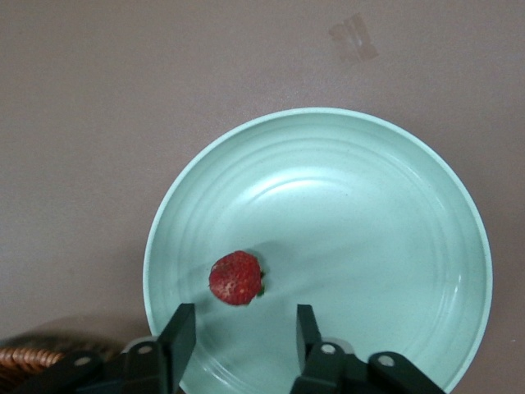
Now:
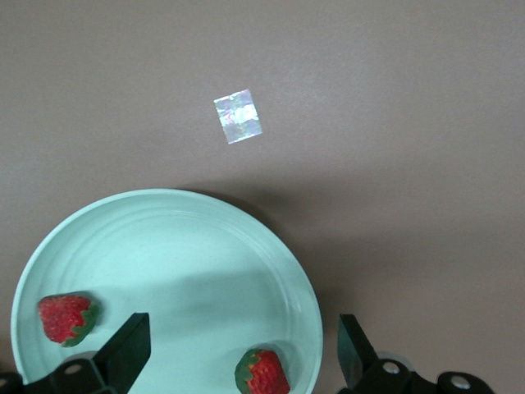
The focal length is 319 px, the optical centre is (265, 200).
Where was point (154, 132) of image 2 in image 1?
[268, 68]
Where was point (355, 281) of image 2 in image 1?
[500, 202]
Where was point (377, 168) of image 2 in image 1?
[506, 75]
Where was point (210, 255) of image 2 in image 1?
[341, 191]
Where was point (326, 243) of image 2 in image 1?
[462, 163]
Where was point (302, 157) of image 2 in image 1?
[424, 74]
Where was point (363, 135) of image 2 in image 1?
[486, 43]
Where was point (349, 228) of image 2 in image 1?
[484, 144]
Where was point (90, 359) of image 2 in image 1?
on the gripper
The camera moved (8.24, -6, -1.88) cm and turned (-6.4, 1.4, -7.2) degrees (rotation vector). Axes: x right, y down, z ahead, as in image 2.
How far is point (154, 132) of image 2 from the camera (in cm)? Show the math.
Same point in image 1: (268, 68)
Lens distortion: small
With the camera's turn undone = (268, 68) rotated by (6.4, -1.4, 7.2) degrees = (280, 25)
Disparity in x = 280 - 154 = 126 px
Pixels from centre = 280 - 265 = 15 px
Depth = (focal length × move right - pixels from centre × move ahead) / disparity = (319 × 8.24 - 15 × (-1.88)) / 126 = (2628.56 - (-28.2)) / 126 = 2656.76 / 126 = 21.1 cm
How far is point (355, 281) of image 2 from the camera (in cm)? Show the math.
Same point in image 1: (500, 202)
Lens distortion: small
With the camera's turn undone = (500, 202) rotated by (6.4, -1.4, 7.2) degrees = (488, 195)
Disparity in x = 488 - 355 = 133 px
Pixels from centre = 488 - 265 = 223 px
Depth = (focal length × move right - pixels from centre × move ahead) / disparity = (319 × 8.24 - 223 × (-1.88)) / 133 = (2628.56 - (-419.24)) / 133 = 3047.8 / 133 = 22.9 cm
